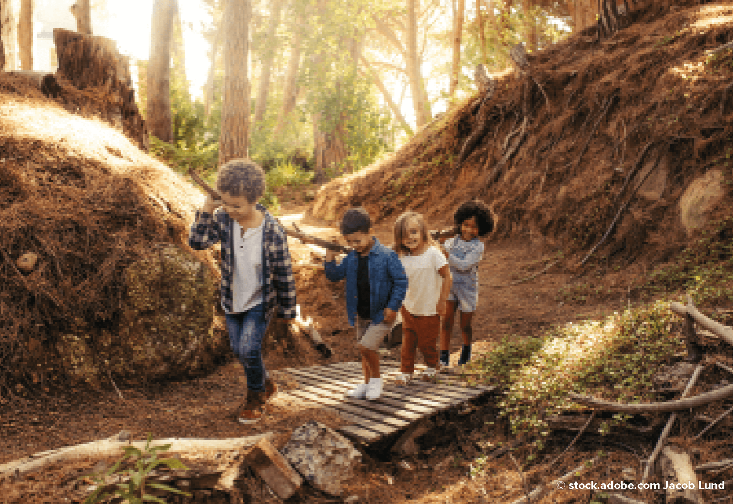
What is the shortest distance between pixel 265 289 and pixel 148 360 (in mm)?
1555

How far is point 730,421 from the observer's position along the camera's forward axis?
346 cm

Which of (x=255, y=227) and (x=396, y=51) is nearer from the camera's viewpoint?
(x=255, y=227)

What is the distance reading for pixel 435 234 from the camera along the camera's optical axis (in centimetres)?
710

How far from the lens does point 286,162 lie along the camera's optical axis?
21.9 metres

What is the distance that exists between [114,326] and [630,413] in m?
4.23

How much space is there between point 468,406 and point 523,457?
31.4 inches

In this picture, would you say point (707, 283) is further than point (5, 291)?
Yes

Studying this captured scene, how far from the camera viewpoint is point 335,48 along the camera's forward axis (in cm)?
1791

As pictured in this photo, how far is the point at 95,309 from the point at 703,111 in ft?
27.5

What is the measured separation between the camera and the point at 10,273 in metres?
4.54

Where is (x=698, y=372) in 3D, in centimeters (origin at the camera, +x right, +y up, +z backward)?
(232, -84, -386)

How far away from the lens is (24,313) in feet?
14.7

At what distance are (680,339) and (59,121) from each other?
6.46 m

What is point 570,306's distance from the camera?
7754 millimetres

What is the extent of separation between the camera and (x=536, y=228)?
984 cm

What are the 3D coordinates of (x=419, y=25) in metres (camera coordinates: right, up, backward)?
(3.15, 13.54, -32.97)

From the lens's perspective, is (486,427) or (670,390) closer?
(670,390)

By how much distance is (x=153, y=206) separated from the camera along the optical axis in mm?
5586

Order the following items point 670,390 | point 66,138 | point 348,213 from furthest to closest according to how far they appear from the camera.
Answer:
point 66,138, point 348,213, point 670,390

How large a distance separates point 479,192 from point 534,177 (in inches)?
51.1

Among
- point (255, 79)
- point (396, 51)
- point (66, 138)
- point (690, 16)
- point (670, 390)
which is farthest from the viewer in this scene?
point (255, 79)

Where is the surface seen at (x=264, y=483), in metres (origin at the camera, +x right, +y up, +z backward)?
(-0.68, -1.53, -3.65)
